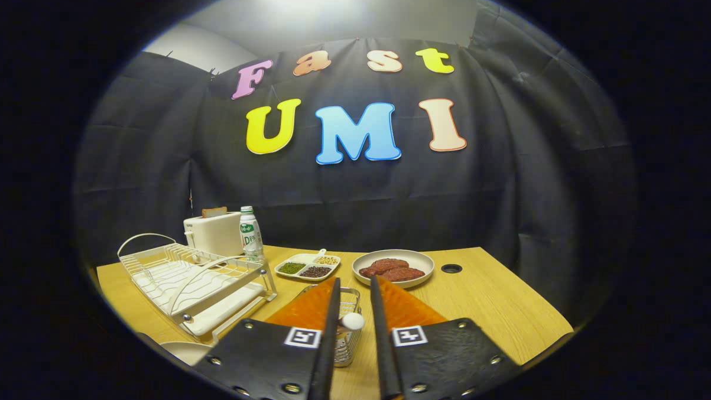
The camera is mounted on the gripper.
Looking at the point at x=461, y=294 and the point at x=390, y=210, the camera sits closer to the point at x=461, y=294.
The depth of the point at x=258, y=221 is 821 millimetres.
The camera sees the point at x=307, y=268 at a depth of 472 millimetres.
The distance between the lens and the point at x=342, y=86 is 783 millimetres.
The estimated depth of the point at x=420, y=75 from the camera is 740 millimetres.
The real-world distance between the point at x=307, y=268 and the point at x=356, y=240 is approximately 329 millimetres.
Measured from the camera, the point at x=356, y=240 is 773 millimetres away.
